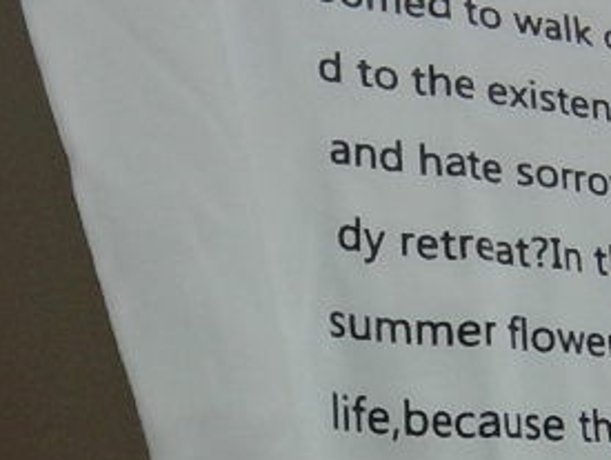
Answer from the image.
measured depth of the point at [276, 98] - 26cm
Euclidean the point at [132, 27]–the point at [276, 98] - 4cm
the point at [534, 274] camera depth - 27cm
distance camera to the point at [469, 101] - 28cm
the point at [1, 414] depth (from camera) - 22cm
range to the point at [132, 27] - 25cm
